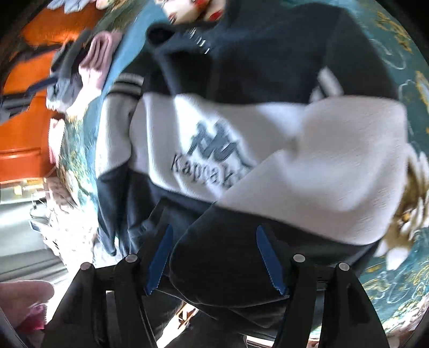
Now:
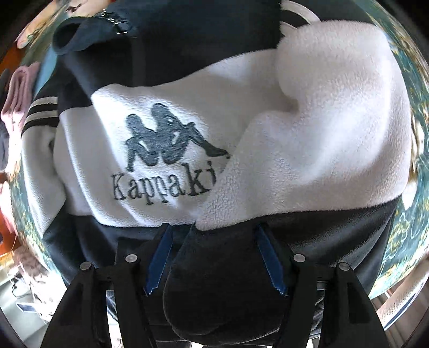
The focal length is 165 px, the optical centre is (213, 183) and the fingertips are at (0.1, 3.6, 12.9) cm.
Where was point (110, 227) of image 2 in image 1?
[158, 187]
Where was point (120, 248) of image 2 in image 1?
[160, 204]
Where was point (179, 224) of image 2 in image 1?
[207, 201]
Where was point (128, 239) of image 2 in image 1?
[169, 200]
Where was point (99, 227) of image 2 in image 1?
[149, 184]
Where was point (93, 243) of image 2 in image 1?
[139, 193]
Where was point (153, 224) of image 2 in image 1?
[191, 195]
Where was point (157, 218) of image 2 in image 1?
[196, 192]
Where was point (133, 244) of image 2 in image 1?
[171, 204]
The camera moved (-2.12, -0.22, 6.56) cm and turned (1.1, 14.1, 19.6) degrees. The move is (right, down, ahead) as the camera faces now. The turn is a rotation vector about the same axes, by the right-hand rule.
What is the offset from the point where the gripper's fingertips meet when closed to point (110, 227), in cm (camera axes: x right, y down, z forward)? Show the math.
In image 1: (158, 187)
Lens distortion: too large to triangulate
Depth ≈ 14.9 cm
Right of the camera ≈ -11.3 cm
Down from the camera ≈ 4.9 cm
From the fingertips = (right, down, depth) - fingertips = (-11.3, 4.9, 14.9) - (0.1, 3.6, 12.9) = (-11.4, 1.3, 2.0) cm
Between the fingers? no
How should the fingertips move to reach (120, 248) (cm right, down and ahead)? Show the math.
In image 1: (160, 204)
Lens distortion: too large to triangulate
Depth ≈ 14.2 cm
Right of the camera ≈ -9.7 cm
Down from the camera ≈ 6.8 cm
From the fingertips = (right, down, depth) - fingertips = (-9.7, 6.8, 14.2) - (0.1, 3.6, 12.9) = (-9.8, 3.2, 1.3) cm
Between the fingers? no
